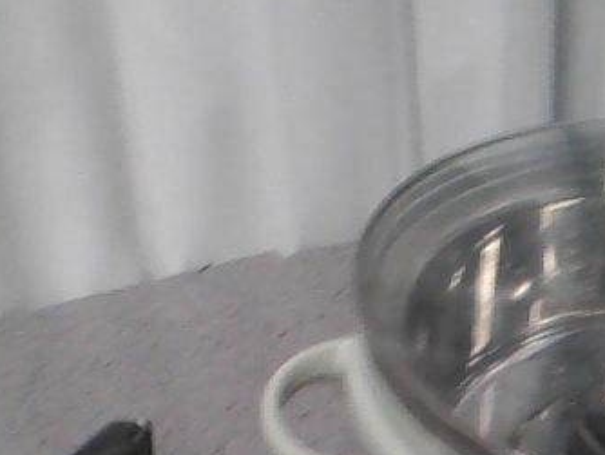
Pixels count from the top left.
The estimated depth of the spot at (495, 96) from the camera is 623 mm.
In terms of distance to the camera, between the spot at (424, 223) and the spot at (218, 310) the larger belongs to the spot at (218, 310).
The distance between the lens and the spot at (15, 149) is 570 mm.
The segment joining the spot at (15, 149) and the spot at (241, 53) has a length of 152 mm.
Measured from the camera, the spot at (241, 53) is 563 mm away.
